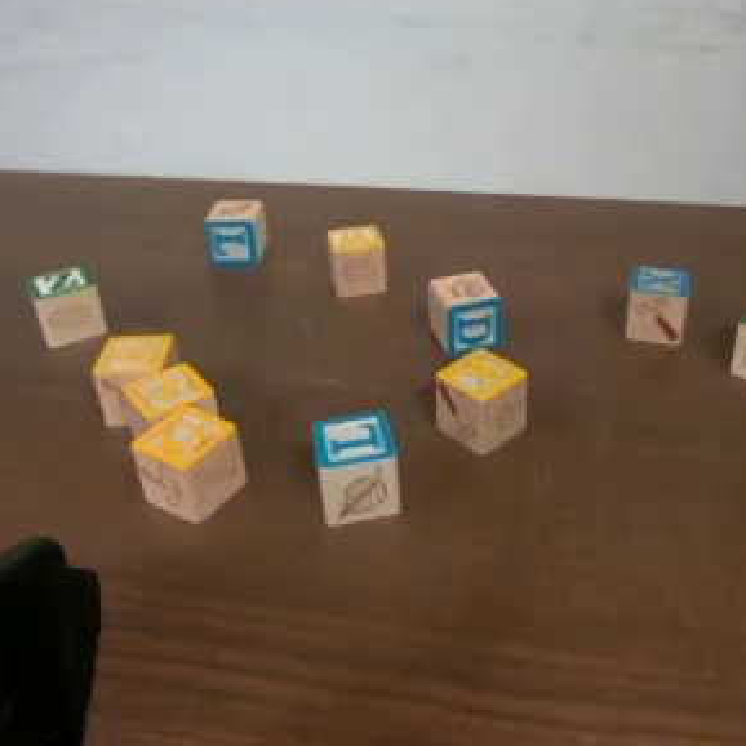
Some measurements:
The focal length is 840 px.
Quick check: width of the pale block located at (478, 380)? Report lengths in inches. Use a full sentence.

The span of the pale block located at (478, 380) from edge to edge is 1.5 inches.

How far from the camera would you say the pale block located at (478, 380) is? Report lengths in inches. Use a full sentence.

The depth of the pale block located at (478, 380) is 14.4 inches.

